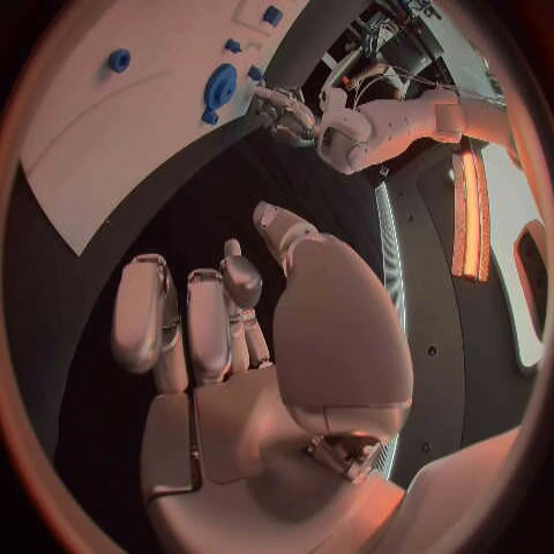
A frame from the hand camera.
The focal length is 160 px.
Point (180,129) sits 0.5 ft from the camera.
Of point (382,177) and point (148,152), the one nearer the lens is point (148,152).
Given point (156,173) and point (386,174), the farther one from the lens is point (386,174).
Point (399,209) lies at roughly 5.8 ft from the camera.
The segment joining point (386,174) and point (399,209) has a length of 2.7 ft.
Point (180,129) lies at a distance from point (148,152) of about 0.2 ft.
